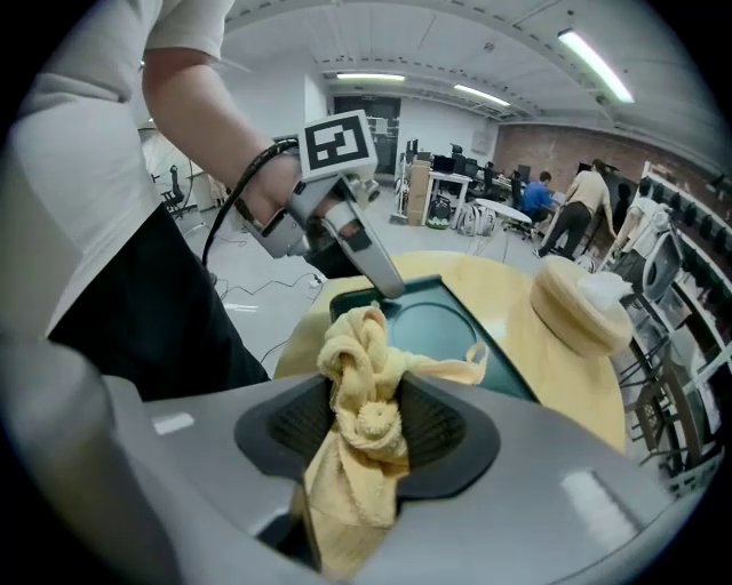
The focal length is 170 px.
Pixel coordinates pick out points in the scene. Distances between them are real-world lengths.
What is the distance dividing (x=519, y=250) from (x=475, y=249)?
95.2 centimetres

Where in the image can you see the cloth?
(364, 418)

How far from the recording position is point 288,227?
160 mm

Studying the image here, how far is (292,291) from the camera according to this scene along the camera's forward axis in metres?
1.440

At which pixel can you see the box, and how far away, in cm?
[440,326], 17.1 cm

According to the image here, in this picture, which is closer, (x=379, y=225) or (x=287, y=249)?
(x=287, y=249)

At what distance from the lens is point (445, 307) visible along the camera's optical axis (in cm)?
18.8

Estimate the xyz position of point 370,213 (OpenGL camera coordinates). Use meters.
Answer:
(0.006, 1.330, -2.936)

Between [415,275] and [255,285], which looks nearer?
[415,275]

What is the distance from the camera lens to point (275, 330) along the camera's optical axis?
1.164 m

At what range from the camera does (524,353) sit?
202 millimetres

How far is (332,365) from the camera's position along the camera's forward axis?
3.30 inches

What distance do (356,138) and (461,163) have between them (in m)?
3.841

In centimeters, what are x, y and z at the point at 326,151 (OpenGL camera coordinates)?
(-3.8, 11.9, -12.5)

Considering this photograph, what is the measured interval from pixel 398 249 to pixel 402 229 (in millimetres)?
617

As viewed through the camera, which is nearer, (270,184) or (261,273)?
(270,184)

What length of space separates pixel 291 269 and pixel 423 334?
1743mm

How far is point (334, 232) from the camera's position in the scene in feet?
0.520

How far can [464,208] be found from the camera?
7.688ft
